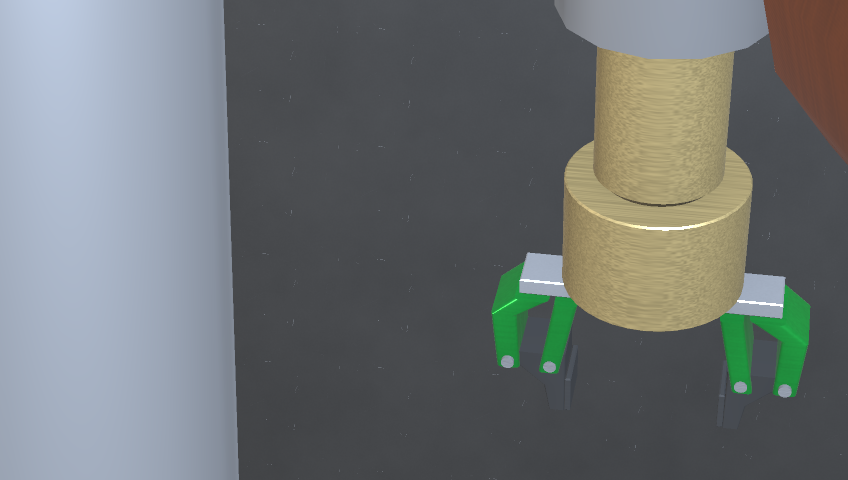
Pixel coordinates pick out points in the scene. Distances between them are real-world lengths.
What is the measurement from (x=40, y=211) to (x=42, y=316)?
19 mm

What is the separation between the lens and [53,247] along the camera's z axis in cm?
30.9

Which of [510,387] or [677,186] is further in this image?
[510,387]

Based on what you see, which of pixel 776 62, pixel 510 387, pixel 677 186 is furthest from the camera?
pixel 510 387

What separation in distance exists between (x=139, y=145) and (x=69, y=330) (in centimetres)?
3.5

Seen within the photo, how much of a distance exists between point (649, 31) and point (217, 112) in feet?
0.745

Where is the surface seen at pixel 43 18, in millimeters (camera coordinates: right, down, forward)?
(-62, -36, 296)

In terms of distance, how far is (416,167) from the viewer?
91.8 centimetres

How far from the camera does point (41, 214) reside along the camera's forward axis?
30.7 centimetres

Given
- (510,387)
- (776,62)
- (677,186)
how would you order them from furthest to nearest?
(510,387), (677,186), (776,62)

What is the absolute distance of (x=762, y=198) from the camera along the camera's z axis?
902 millimetres

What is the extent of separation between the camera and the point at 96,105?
30.4cm

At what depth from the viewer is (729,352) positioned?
61.7 centimetres

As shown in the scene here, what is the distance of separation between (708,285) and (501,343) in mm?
83

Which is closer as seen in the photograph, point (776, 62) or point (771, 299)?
point (776, 62)

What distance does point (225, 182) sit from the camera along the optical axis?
341mm

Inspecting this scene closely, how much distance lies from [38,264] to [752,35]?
11.37 inches

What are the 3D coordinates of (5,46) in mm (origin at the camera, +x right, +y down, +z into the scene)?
(-68, -32, 296)

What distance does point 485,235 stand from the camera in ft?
3.037

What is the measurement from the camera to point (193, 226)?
0.326 meters

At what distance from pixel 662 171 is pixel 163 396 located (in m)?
0.278

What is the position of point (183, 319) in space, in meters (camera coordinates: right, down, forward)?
(-0.044, 0.014, 0.329)
